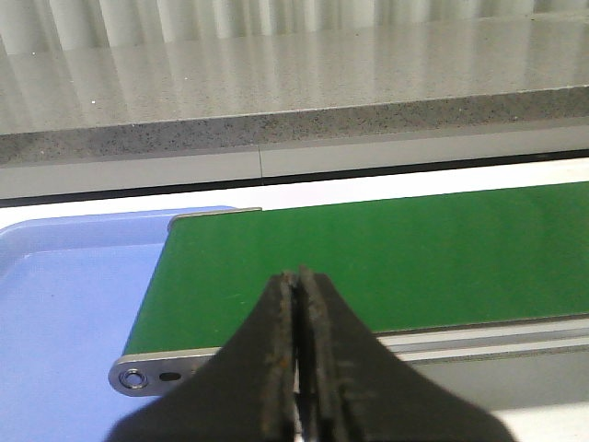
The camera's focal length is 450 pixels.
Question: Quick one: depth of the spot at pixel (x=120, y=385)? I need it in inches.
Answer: 10

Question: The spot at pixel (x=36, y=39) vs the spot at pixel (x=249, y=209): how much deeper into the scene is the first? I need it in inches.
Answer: 25

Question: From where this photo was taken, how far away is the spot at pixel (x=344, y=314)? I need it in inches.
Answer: 4

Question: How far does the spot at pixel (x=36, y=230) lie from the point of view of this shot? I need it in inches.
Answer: 18

